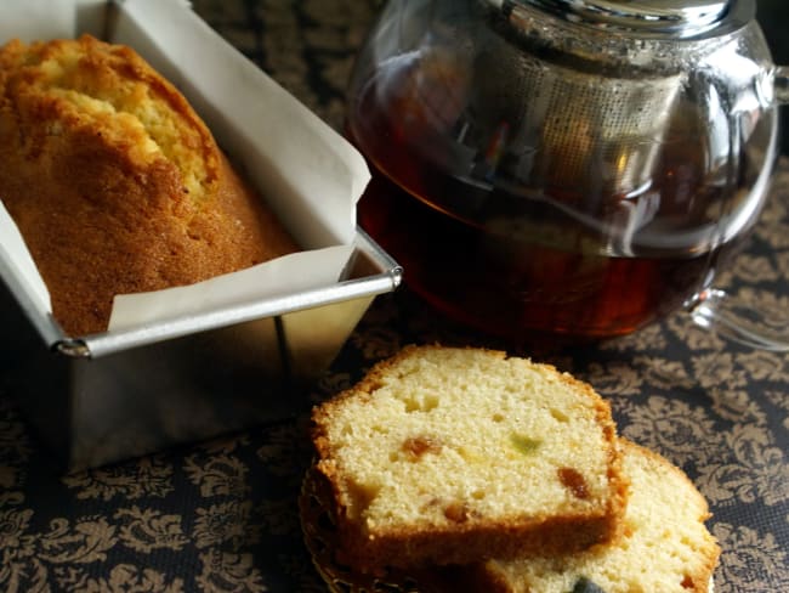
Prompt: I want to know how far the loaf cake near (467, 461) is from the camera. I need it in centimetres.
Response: 40.0 centimetres

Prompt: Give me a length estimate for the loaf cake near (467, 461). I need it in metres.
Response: 0.078 metres

